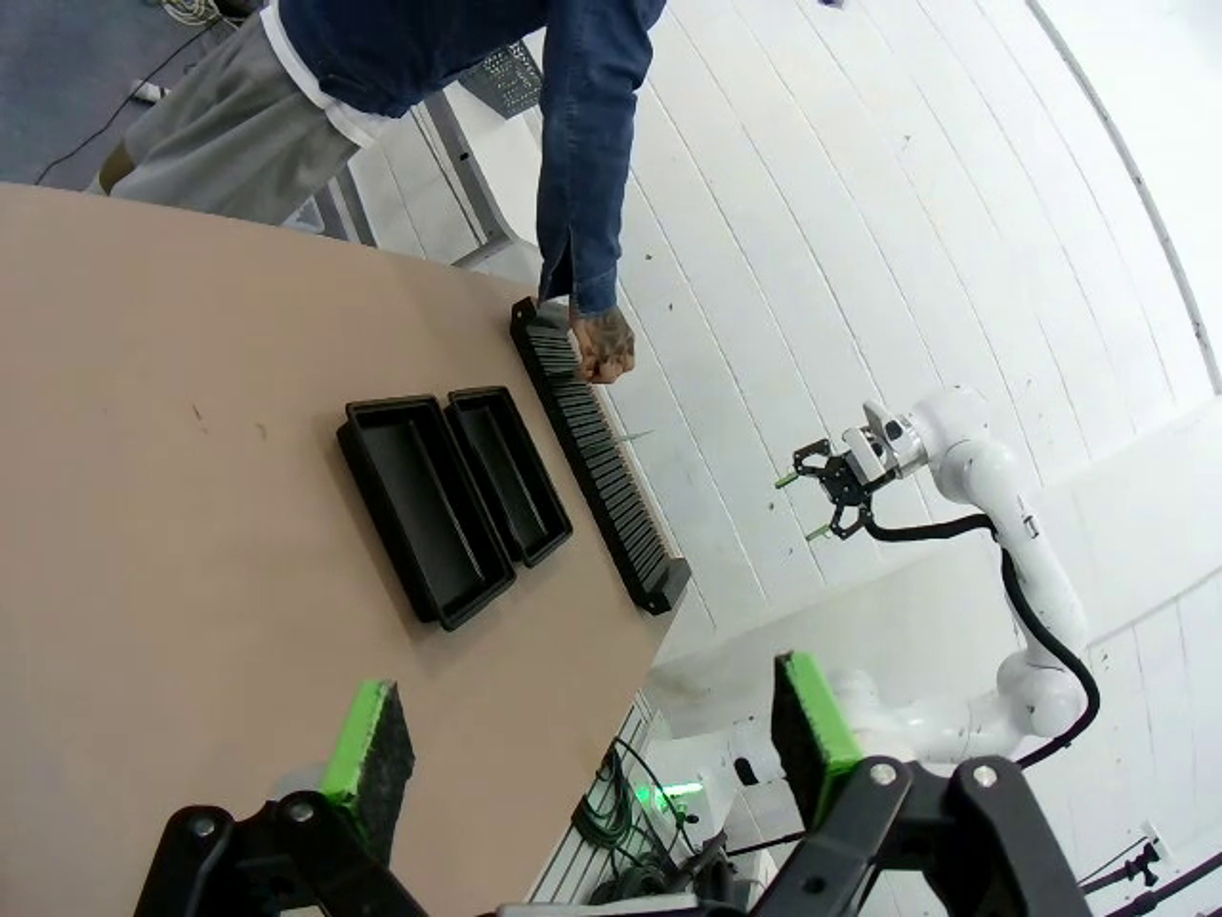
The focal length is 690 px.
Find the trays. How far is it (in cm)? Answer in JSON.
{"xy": [459, 495], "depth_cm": 62.1}
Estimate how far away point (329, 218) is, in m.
2.158
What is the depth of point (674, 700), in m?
2.206
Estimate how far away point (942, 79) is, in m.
1.757
